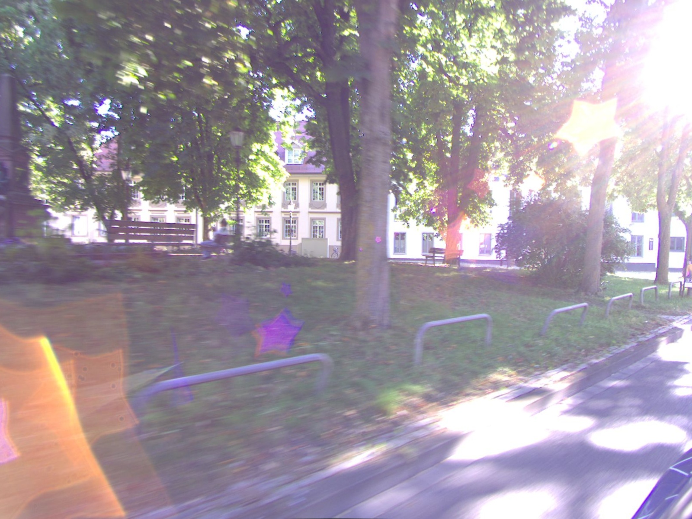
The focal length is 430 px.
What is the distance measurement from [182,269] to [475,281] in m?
8.66

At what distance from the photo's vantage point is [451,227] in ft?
80.3

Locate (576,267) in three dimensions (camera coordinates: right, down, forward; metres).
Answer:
(7.37, 0.26, 13.85)

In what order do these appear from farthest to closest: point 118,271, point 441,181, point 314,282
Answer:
point 441,181, point 314,282, point 118,271

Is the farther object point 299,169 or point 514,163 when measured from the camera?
point 299,169

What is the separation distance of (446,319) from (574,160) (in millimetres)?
17450

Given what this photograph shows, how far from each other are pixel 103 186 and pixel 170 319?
18857 mm

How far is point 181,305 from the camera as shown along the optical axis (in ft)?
18.7

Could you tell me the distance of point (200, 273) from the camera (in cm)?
745

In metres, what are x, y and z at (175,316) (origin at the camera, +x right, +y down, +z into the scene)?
(-2.11, 0.68, 5.30)

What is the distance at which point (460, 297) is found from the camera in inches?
368

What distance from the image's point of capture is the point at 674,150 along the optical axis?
1806 cm

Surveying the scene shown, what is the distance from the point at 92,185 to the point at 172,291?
17.9m

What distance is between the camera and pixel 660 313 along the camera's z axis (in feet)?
30.7

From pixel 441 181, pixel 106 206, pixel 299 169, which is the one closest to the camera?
pixel 106 206

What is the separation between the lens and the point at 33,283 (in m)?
5.86

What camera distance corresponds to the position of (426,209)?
26250 millimetres

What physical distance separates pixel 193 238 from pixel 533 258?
10.3 m

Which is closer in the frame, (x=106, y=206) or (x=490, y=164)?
(x=106, y=206)

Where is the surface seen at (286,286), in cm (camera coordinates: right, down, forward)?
(-107, 47, 771)

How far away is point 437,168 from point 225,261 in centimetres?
1851

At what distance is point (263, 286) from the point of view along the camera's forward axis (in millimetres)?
7296
